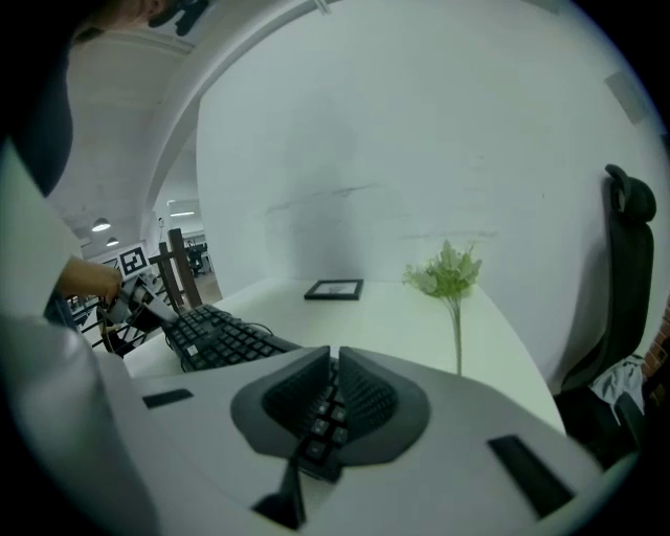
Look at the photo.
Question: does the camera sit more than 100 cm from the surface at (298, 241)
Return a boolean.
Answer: False

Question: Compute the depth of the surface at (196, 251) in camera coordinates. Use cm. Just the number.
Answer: 396.9

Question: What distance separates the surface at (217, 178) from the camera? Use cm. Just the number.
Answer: 67.3

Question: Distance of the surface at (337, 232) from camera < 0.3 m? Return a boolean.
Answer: False

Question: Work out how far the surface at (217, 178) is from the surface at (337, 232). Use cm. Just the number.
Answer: 77.3

